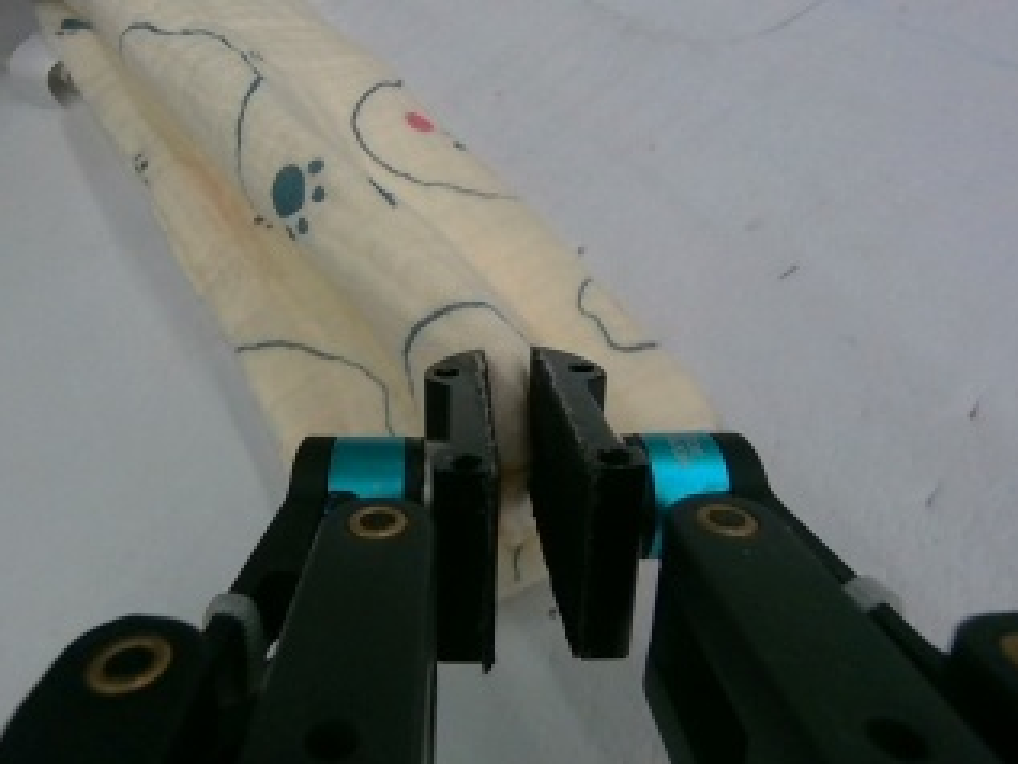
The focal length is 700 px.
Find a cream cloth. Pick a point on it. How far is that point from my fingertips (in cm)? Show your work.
Where the fingertips would meet: at (491, 425), depth ≈ 11.2 cm
Cream cloth: at (374, 264), depth ≈ 15.4 cm
Ahead = object depth − fingertip depth = 15.4 − 11.2 = 4.2 cm
Right of the fingertips ≈ -2.2 cm
Down from the fingertips ≈ -3.3 cm
Distance = √(ahead² + right² + down²) = √(4.2² + (-2.2)² + (-3.3)²) = 5.8 cm
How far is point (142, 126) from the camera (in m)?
0.22
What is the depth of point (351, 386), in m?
0.15
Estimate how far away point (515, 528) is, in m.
0.11
